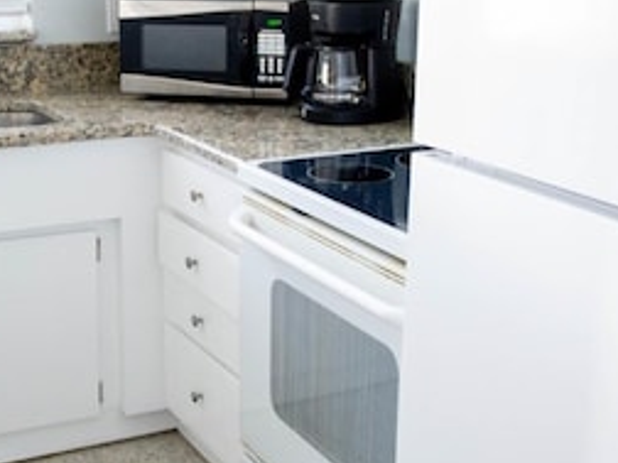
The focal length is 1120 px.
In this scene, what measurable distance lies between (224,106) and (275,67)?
7.1 inches

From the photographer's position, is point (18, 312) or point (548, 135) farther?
point (18, 312)

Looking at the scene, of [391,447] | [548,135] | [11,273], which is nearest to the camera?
[548,135]

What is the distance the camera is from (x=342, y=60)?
2.73 m

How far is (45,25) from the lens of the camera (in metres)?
3.30

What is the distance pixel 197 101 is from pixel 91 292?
2.02ft

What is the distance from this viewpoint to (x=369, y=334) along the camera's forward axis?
1.93 metres

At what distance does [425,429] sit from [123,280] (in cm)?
136

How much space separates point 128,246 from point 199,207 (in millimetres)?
316

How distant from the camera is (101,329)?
291 cm

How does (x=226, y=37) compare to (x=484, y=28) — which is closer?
(x=484, y=28)

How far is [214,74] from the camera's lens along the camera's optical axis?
304cm

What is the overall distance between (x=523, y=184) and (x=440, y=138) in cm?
17

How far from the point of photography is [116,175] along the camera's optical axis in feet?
9.22

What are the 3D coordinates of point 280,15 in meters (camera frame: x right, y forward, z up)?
(-0.08, 3.00, 0.58)

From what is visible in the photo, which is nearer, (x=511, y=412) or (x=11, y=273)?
(x=511, y=412)

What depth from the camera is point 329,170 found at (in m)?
2.27

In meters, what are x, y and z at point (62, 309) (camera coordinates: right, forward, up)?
(-0.63, 2.84, -0.20)

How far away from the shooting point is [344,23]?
2672mm

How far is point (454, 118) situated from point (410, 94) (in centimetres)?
135

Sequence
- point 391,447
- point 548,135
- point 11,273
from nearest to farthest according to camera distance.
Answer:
point 548,135 → point 391,447 → point 11,273

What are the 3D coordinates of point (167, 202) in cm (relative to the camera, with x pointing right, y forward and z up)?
(-36, 284, 8)

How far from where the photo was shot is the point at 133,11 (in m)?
3.12
